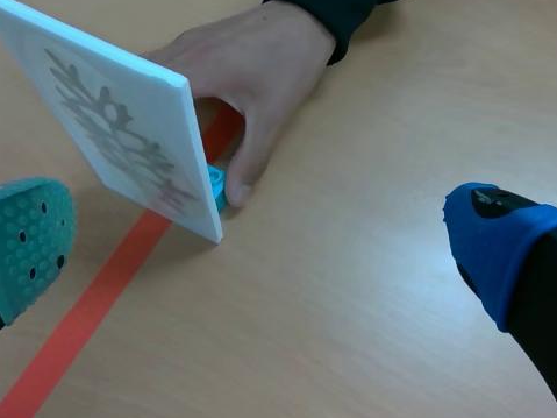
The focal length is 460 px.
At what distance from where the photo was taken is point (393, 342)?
26.1 cm

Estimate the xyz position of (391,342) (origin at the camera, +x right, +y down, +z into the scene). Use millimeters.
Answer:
(65, 76, 261)

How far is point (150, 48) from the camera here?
36.3 cm

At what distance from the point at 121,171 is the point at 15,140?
4.88 inches

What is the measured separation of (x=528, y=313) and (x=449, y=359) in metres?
0.187

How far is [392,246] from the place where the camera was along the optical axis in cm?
28.4

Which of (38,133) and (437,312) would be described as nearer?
(437,312)

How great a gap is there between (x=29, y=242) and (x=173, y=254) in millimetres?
197

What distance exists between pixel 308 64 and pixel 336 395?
0.646 feet

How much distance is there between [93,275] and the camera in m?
0.290

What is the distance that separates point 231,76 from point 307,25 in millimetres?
62

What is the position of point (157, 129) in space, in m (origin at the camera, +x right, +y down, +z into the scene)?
(-0.049, -0.032, 0.187)

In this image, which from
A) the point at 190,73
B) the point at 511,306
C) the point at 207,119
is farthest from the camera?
the point at 207,119

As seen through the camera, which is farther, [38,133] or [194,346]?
[38,133]

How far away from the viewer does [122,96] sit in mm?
177

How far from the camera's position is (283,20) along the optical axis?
0.280 meters

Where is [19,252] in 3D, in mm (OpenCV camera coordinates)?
(-53, 9, 95)

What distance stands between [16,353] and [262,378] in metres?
0.143

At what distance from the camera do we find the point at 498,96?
32.4cm

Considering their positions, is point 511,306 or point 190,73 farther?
point 190,73

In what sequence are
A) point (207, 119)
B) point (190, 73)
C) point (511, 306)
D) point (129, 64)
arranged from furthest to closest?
point (207, 119)
point (190, 73)
point (129, 64)
point (511, 306)

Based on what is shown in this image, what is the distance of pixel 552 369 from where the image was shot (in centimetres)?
8.0

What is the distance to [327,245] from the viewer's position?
0.942ft
